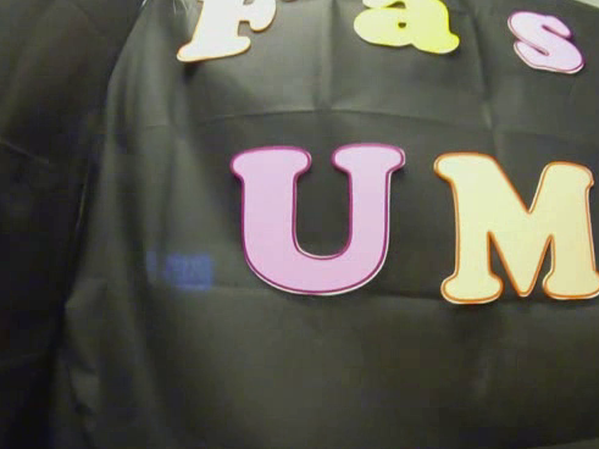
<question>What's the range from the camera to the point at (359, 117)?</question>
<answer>I'd say 69.1 cm.</answer>
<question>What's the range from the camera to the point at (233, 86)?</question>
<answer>I'd say 76.8 cm.</answer>
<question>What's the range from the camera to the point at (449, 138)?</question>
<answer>I'd say 65.3 cm.</answer>
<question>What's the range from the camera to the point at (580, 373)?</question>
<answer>I'd say 52.4 cm.</answer>
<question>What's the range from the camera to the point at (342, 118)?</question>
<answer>I'd say 69.7 cm.</answer>
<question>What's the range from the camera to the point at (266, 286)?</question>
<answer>I'd say 65.7 cm.</answer>
